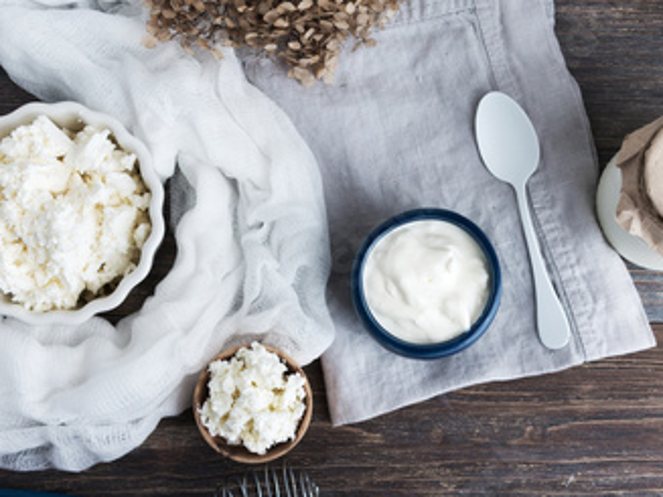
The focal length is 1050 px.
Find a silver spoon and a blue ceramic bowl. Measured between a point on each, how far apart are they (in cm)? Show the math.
Silver spoon: at (516, 171), depth ≈ 70.1 cm
Blue ceramic bowl: at (449, 343), depth ≈ 63.4 cm
Gap across the image ≈ 12.3 cm
Depth gap = 70.1 - 63.4 = 6.7 cm
Straight-line distance = √(gap across the image² + depth gap²) = √(12.3² + 6.7²) = 14.0 cm
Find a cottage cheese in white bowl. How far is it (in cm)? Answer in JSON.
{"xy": [53, 214], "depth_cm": 61.9}
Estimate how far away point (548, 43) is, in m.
0.71
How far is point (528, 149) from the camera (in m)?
0.70
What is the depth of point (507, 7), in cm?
71.4
